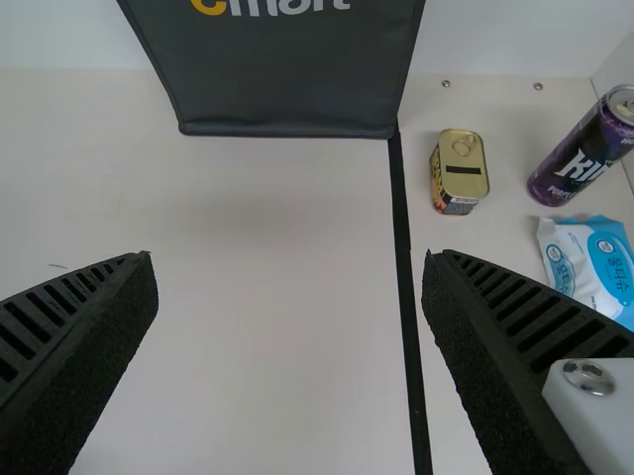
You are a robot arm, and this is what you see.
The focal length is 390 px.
Prompt: If the image is given a quarter turn counterclockwise, would the wipes pack @ (588, 259) end up above or below the SPAM can @ (457, 162)?
Response: above

Prompt: Would nudging the camera leftward bring the purple can @ (601, 139) closer to the middle of the view?
Response: no

Prompt: Reading the picture as a north-up map, is the SPAM can @ (457, 162) further south than the wipes pack @ (588, 259)?
Response: no

Prompt: If this photo were mirrored side-to-side, on which side of centre would the wipes pack @ (588, 259) be: left or right?
Response: left

Prompt: Which of the two gets the larger horizontal pixel coordinate, the SPAM can @ (457, 162) or the purple can @ (601, 139)?
Response: the purple can

